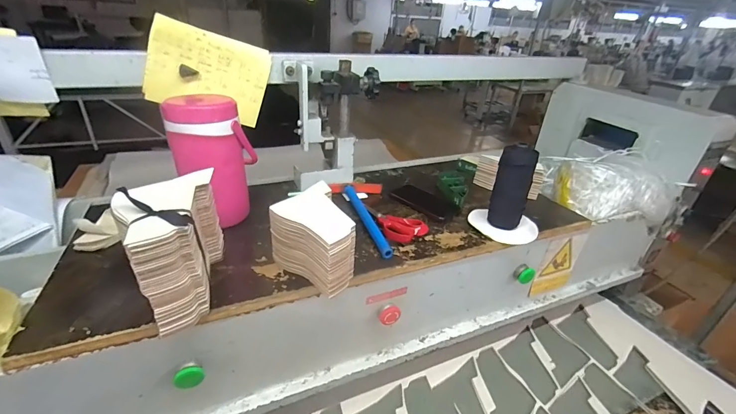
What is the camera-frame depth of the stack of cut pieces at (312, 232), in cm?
55.8
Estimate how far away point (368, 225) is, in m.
0.697
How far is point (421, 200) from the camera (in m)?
0.811
